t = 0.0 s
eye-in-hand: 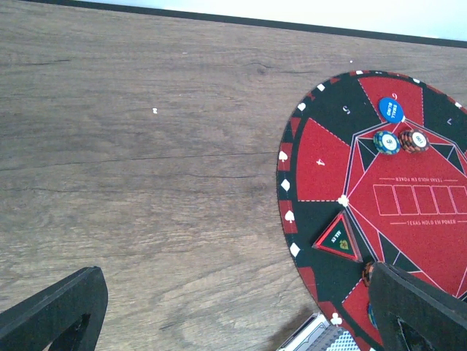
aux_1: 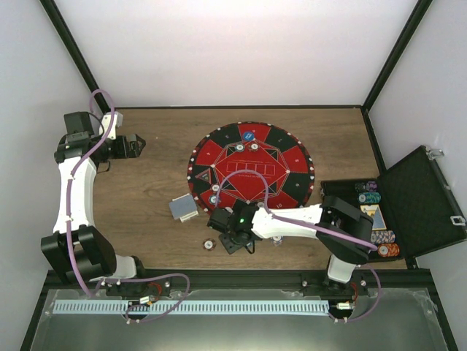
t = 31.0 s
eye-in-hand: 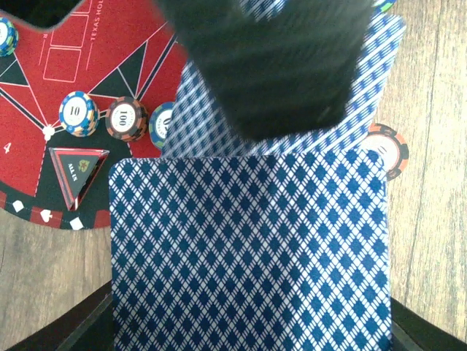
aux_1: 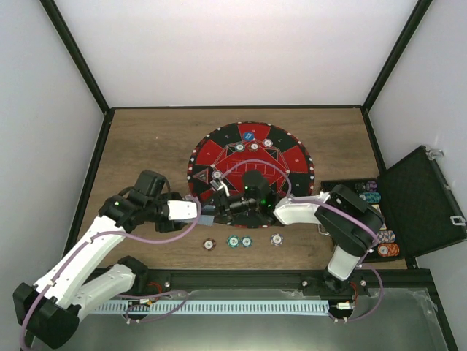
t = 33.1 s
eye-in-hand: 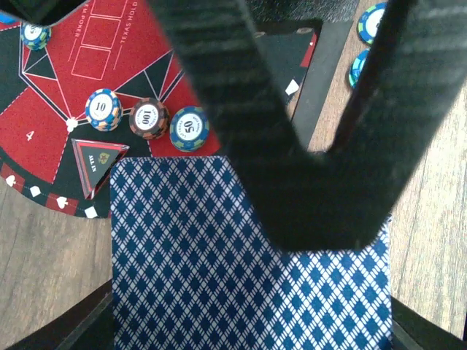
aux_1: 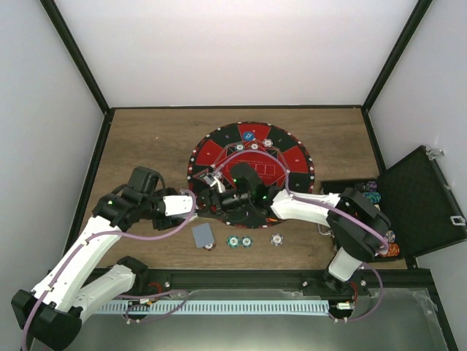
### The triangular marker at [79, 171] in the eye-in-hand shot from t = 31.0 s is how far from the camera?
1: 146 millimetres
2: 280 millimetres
2

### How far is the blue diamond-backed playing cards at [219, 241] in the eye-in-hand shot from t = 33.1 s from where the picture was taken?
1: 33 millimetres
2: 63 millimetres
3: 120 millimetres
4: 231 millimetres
2

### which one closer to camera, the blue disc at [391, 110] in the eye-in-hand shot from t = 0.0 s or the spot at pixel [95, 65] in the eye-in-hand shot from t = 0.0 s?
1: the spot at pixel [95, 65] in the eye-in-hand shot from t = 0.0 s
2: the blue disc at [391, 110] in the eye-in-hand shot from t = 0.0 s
1

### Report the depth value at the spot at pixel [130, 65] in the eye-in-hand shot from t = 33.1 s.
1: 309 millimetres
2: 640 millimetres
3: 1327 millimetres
1

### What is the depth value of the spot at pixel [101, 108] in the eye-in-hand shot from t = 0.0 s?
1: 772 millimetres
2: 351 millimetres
2

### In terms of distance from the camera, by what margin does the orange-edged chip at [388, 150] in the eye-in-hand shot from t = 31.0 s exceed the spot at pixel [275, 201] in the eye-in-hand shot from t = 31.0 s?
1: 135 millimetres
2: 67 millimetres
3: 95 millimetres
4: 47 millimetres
1

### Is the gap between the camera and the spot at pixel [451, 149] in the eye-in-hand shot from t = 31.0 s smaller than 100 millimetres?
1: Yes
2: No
2

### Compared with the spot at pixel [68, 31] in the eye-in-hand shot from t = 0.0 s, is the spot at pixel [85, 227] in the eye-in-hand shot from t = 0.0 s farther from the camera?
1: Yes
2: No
2

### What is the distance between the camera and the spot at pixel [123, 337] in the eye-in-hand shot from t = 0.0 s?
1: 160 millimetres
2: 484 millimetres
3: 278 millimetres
3

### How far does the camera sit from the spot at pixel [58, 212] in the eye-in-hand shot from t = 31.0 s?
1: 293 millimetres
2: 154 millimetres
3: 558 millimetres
1

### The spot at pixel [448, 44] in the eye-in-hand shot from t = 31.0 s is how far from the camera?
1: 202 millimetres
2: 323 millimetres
1

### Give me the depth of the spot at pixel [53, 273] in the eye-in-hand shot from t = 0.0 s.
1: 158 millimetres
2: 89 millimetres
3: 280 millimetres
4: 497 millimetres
3

